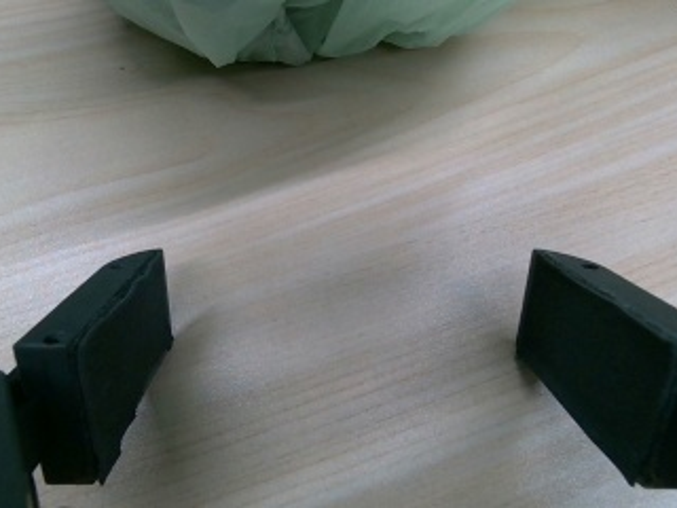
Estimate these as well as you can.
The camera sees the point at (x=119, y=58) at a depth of 0.142 m.
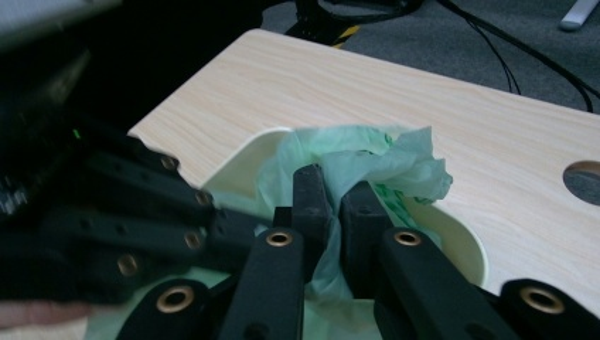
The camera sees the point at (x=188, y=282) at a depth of 0.062 m.
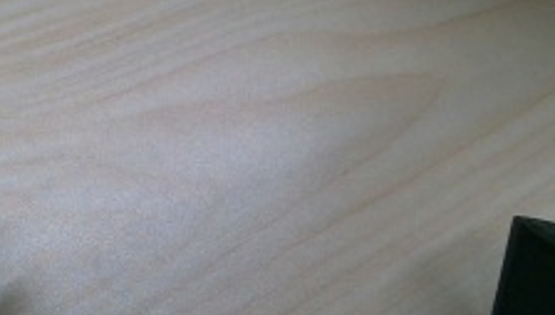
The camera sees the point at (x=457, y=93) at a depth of 0.130 m.
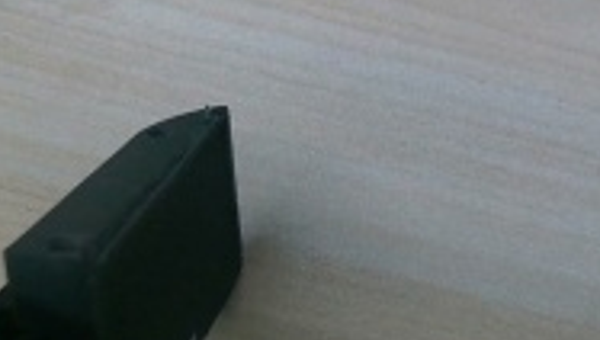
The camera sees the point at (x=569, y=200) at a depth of 0.102 m.
